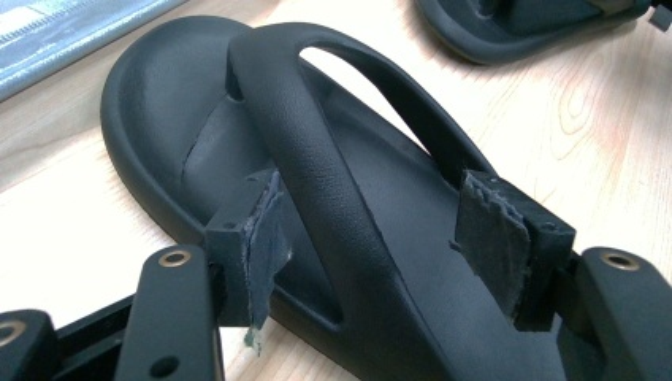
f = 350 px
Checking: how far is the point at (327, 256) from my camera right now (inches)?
approx. 4.8 in

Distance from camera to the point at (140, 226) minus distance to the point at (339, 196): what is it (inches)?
approx. 1.3 in

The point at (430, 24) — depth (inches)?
approx. 9.8 in

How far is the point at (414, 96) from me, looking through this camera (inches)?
approx. 6.2 in

